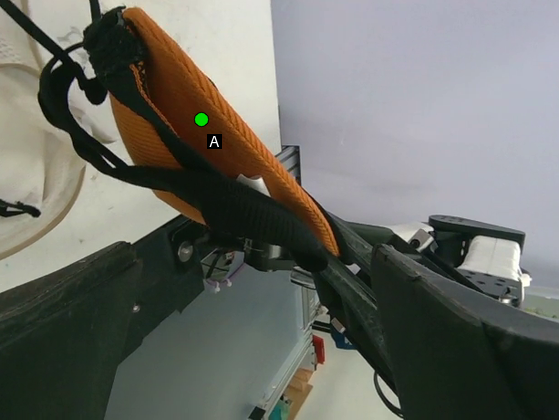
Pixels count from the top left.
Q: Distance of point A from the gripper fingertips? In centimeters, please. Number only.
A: 5.2
